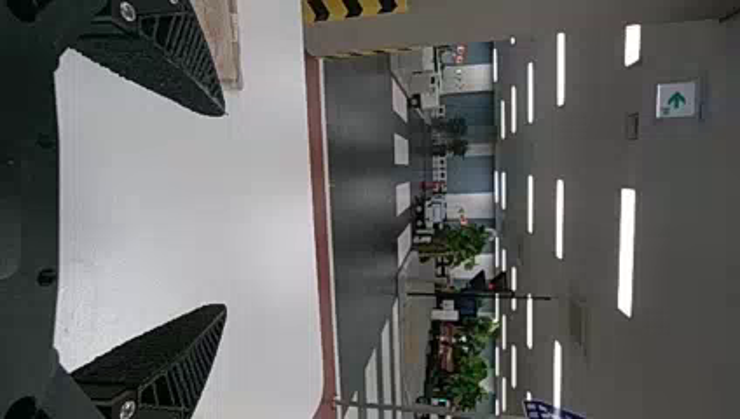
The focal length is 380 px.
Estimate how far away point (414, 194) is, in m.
9.983
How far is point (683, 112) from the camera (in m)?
2.572
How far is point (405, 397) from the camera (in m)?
7.191
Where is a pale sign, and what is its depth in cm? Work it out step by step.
Pixel: (676, 93)
Endpoints: (677, 82), (677, 117)
Apparent size = 117 - 82 = 35 px
Actual size ≈ 23.7 cm
Depth = focal length * actual size / apparent size = 380 * 23.7 / 35 = 257.3 cm
